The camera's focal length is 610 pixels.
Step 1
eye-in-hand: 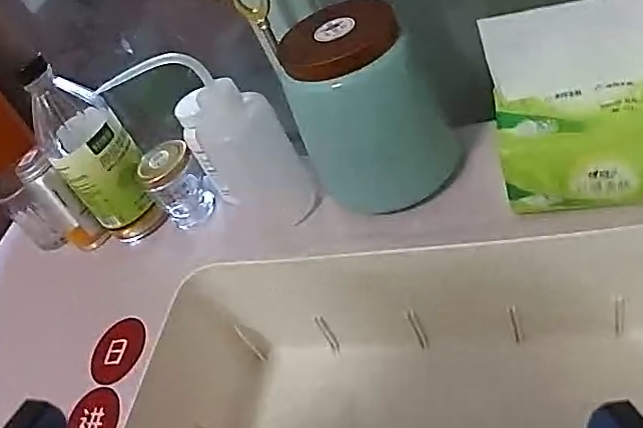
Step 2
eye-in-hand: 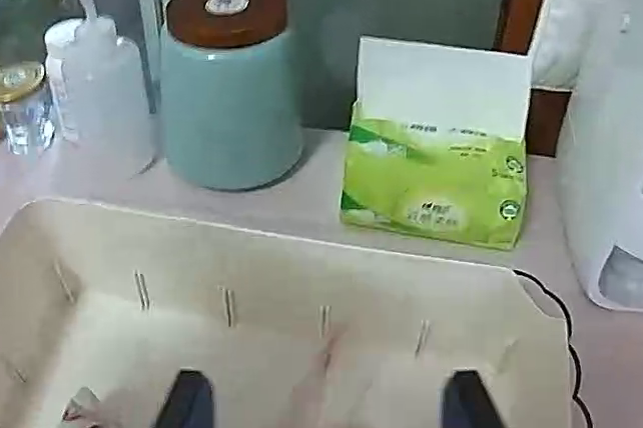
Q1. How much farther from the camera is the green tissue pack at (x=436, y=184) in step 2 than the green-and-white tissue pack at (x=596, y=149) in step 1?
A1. 5.5 centimetres

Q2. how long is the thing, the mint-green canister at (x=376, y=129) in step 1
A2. ~16.1 centimetres

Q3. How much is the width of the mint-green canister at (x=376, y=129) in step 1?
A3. ~9.8 centimetres

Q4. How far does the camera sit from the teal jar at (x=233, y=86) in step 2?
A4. ~40.3 centimetres

